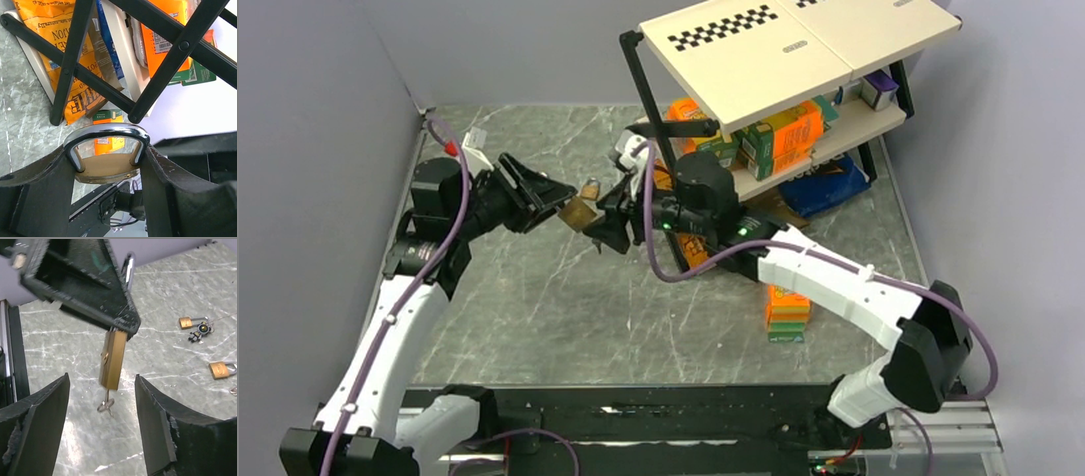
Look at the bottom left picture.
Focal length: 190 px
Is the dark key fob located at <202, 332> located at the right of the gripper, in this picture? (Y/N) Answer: Y
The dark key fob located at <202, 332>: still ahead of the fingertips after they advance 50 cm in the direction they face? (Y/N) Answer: N
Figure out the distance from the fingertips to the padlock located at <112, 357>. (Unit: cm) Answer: 2.1 cm
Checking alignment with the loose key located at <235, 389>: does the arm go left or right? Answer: right
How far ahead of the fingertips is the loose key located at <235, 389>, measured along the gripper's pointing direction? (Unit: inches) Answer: 5.1 in
